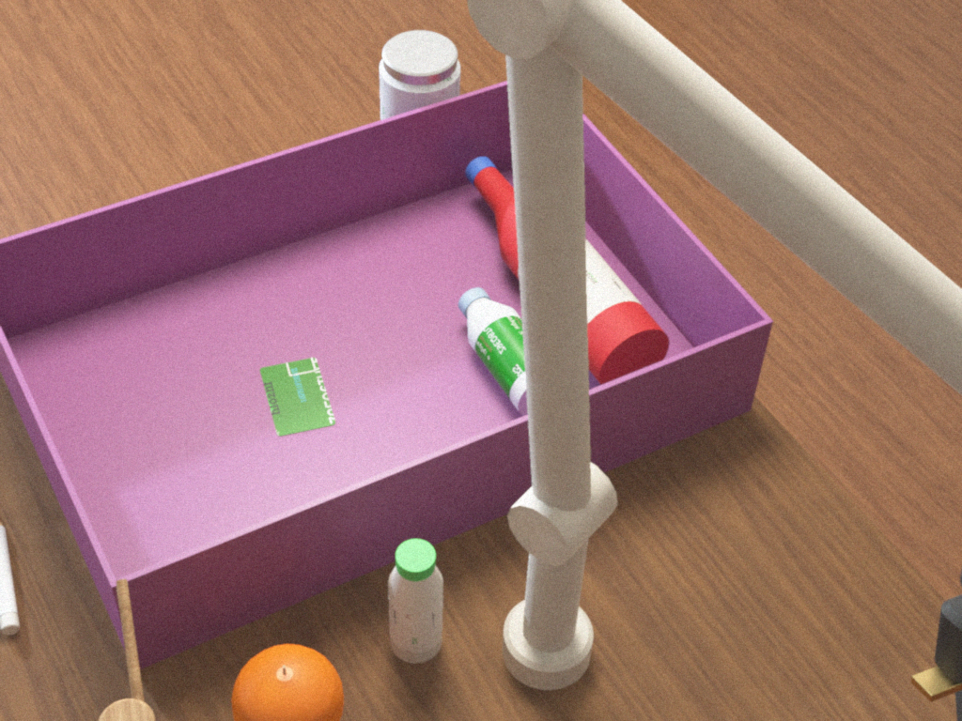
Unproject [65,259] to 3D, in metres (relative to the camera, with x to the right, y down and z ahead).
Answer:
(-0.386, -0.094, 1.411)

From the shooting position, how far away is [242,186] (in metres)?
1.46

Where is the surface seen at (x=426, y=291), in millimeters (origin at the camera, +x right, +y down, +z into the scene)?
(-54, -68, 1502)

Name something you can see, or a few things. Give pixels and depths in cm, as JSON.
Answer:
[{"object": "bottle", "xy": [497, 343], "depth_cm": 139.3}]

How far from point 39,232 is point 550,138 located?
2.261 ft

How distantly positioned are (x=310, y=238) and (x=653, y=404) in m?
0.43

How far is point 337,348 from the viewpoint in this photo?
144.7 centimetres

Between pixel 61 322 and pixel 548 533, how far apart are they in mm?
620

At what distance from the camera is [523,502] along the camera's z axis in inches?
41.93

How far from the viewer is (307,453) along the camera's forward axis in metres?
1.36

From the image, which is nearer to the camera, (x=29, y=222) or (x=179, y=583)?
(x=179, y=583)

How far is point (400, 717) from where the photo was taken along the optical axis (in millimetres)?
1190

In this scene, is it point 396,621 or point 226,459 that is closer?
point 396,621

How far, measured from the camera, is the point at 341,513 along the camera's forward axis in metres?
1.20

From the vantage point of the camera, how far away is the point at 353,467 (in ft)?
4.43

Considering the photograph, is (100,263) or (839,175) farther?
(839,175)

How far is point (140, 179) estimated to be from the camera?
9.041 feet

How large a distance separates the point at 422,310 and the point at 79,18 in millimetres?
1880
